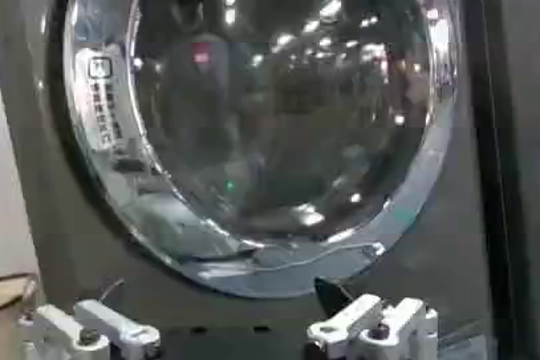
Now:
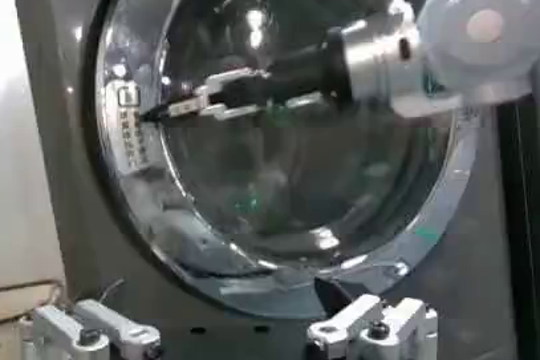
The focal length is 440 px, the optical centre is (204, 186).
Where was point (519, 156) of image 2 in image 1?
[493, 134]
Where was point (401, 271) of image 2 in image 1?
[378, 251]
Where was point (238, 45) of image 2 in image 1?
[211, 22]
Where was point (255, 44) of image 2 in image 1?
[229, 21]
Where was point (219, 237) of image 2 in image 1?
[199, 219]
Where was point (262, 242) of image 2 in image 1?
[244, 221]
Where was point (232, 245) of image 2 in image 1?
[213, 226]
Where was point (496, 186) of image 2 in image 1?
[472, 164]
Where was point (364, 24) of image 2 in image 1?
moved
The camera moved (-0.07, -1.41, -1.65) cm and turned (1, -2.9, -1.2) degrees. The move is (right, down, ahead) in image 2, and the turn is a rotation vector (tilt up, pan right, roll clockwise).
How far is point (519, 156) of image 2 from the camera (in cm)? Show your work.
In image 1: (493, 134)
Lens distortion: small
With the camera's turn undone = (493, 134) rotated by (-1, 2.9, 1.2) degrees = (526, 147)
Shift in y = 147 - 156 = -9 px, too small to triangulate
Estimated depth ≈ 74.0 cm
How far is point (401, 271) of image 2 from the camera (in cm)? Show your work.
In image 1: (378, 251)
Lens distortion: small
With the camera's turn undone = (378, 251) rotated by (-1, 2.9, 1.2) degrees = (403, 264)
Shift in y = 264 - 271 = -7 px, too small to triangulate
Estimated depth ≈ 60.5 cm
